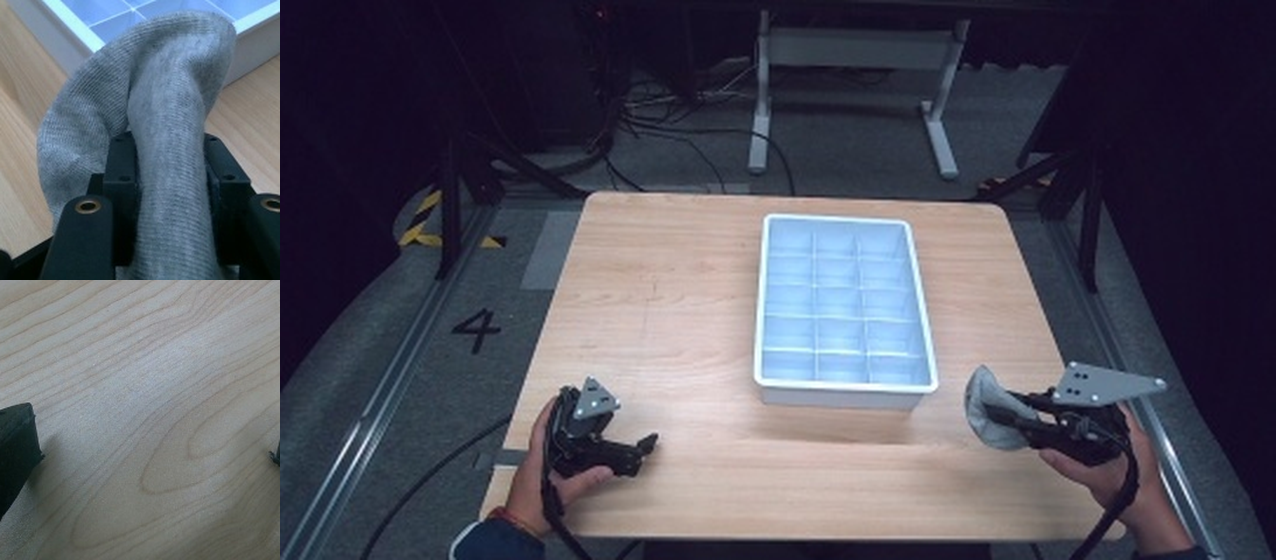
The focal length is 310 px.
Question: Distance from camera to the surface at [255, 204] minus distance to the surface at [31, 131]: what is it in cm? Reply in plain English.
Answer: About -16.3 cm.

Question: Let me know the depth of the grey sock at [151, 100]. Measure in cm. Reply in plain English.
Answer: That's 9.0 cm.

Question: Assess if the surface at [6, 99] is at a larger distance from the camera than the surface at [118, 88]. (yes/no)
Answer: Yes

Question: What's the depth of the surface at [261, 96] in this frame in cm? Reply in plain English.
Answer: Close to 26.9 cm.

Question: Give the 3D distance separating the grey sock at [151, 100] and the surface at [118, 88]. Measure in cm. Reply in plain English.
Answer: They're about 1.9 cm apart.

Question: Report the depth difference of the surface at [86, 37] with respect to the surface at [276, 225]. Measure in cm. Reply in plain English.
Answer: 11.5 cm behind.

